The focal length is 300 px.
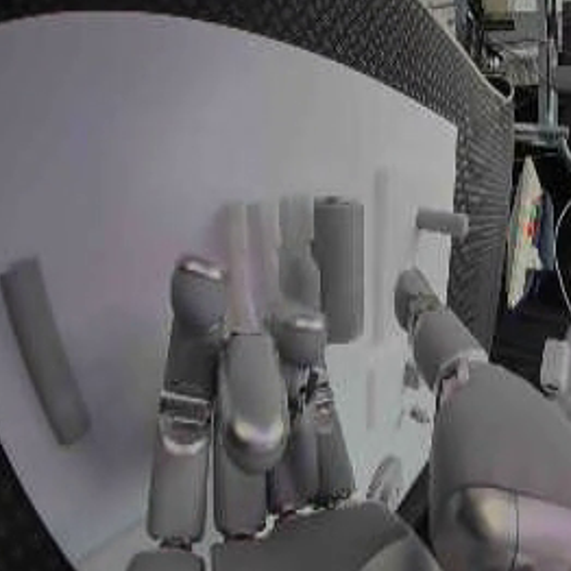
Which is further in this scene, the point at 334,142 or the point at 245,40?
the point at 334,142

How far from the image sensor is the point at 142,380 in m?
0.12

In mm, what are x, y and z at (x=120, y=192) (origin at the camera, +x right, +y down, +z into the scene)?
(-64, -29, 104)

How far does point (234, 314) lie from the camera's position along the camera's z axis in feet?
0.45

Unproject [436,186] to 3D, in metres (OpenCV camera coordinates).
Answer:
(0.146, -0.083, 0.257)

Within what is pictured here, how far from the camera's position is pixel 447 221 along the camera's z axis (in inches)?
8.08

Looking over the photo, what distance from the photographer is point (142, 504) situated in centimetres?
12.1

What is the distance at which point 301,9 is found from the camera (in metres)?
0.14

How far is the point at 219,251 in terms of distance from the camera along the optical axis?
13.2 cm

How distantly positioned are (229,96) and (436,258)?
0.802 feet

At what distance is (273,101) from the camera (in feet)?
0.45

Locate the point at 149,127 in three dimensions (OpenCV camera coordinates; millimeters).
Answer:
(-55, -50, 107)

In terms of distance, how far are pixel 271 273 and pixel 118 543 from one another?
134mm

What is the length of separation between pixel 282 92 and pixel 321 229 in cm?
6.1

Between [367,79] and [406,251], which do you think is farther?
[406,251]

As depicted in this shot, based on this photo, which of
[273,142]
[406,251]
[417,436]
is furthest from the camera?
[417,436]

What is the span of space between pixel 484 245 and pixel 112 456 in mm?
519

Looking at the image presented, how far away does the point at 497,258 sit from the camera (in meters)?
0.49

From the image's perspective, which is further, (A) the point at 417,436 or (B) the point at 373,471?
(A) the point at 417,436

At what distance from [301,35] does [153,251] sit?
4.63 inches

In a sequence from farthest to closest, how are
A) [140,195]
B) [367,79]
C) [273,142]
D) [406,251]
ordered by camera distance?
[406,251]
[367,79]
[273,142]
[140,195]

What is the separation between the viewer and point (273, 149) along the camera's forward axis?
143 mm

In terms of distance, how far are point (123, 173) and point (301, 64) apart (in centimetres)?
10.0
